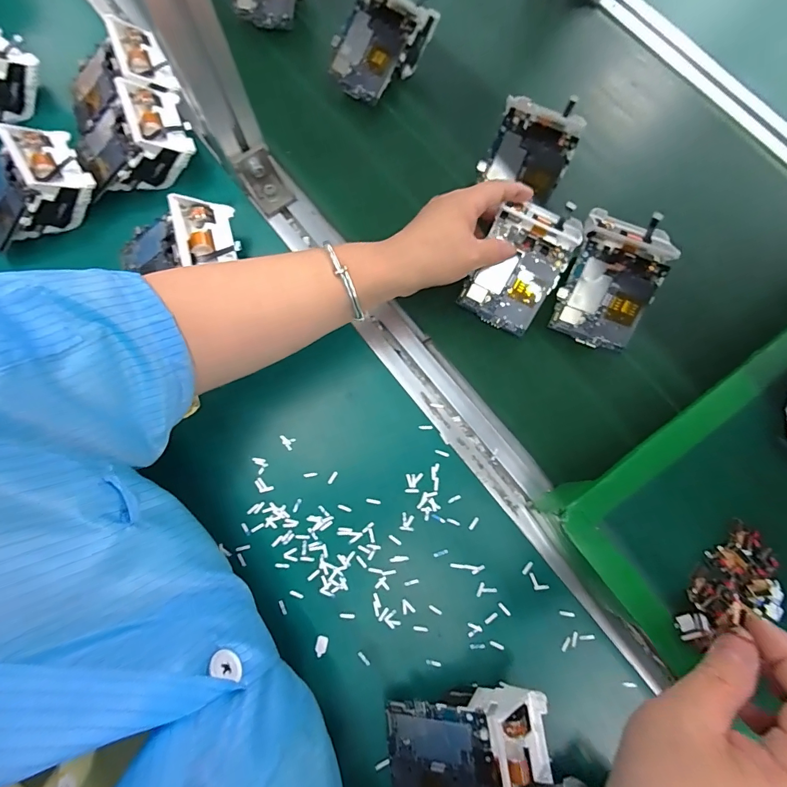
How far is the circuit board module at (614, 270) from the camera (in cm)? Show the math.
Edges: (656, 212), (602, 348)
Actual size: about 13.0 cm
Apparent size = sqrt((656 - 602)^2 + (348 - 212)^2) = 146 px
Focal length: about 410 px
Depth = focal length * actual size / apparent size = 410 * 13.0 / 146 = 36.5 cm
